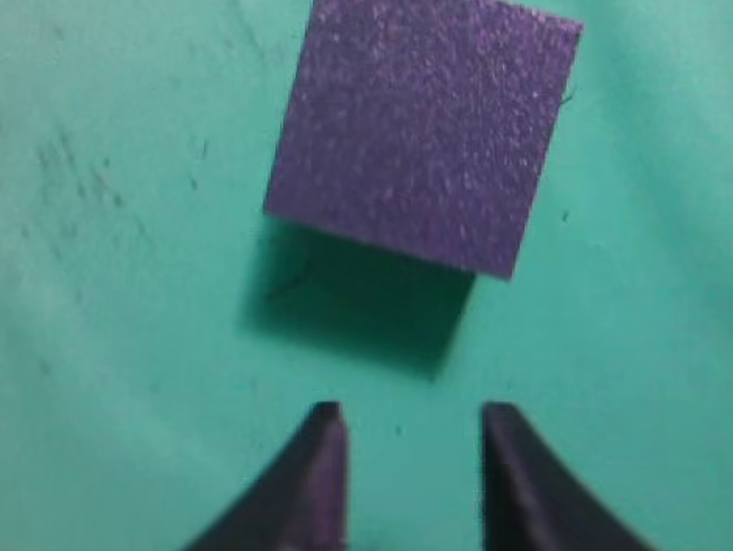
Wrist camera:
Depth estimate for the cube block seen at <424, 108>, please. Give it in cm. The cube block seen at <424, 108> is at a depth of 15.9 cm.
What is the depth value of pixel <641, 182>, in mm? Seen from the camera, pixel <641, 182> lies at a depth of 211 mm.
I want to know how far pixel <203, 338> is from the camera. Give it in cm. Measured from the camera, pixel <203, 338> is 22.4 cm away.
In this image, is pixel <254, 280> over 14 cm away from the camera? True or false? true
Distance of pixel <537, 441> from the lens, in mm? Measured from the camera, pixel <537, 441> is 99 mm away.
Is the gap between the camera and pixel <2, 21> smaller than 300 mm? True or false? true
